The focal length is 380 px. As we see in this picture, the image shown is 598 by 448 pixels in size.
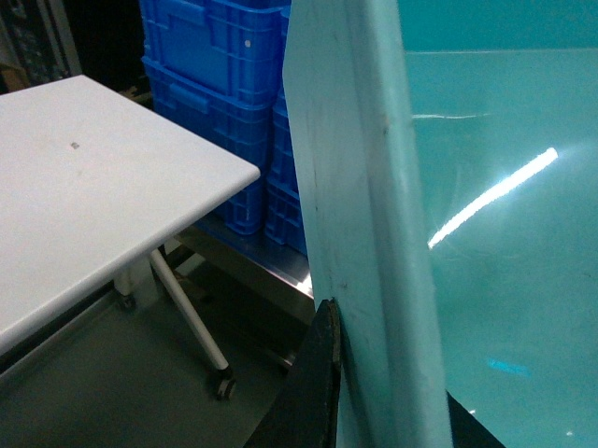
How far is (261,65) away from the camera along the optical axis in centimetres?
59.3

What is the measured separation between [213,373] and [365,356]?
1.032m

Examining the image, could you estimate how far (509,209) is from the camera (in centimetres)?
16.9

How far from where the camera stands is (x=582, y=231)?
175 millimetres

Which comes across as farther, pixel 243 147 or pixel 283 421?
pixel 243 147

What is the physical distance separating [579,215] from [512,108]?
0.192 ft

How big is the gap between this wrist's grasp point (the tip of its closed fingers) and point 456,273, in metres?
0.080

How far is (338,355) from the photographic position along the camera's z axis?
8.1cm

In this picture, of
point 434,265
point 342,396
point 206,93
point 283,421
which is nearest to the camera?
point 283,421

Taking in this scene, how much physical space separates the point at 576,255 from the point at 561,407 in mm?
67

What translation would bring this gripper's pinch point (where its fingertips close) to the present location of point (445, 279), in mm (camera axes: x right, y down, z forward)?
(48, -3, 58)

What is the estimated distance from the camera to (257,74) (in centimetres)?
59.7

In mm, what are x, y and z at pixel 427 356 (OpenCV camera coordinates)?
(19, 20, 60)

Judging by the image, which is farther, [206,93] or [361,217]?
[206,93]

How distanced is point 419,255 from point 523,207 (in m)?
0.136

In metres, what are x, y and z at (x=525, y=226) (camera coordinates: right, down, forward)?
(0.097, -0.003, 0.169)

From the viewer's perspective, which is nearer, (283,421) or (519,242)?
(283,421)

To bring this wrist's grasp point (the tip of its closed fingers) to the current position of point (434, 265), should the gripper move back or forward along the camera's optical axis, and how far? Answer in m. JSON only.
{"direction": "forward", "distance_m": 0.061}

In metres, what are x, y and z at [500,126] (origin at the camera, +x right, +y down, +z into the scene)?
(0.086, -0.048, 0.171)

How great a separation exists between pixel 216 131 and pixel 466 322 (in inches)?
24.32

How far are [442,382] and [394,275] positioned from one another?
19 mm

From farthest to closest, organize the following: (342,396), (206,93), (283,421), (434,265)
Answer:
(206,93)
(434,265)
(342,396)
(283,421)

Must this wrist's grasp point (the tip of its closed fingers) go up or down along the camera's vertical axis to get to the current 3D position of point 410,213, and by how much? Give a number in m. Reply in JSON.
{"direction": "up", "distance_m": 0.026}

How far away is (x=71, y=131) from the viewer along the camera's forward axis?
0.682 metres

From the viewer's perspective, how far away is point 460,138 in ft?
0.548

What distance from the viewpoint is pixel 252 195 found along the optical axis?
734mm

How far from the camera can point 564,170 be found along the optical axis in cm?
17.6
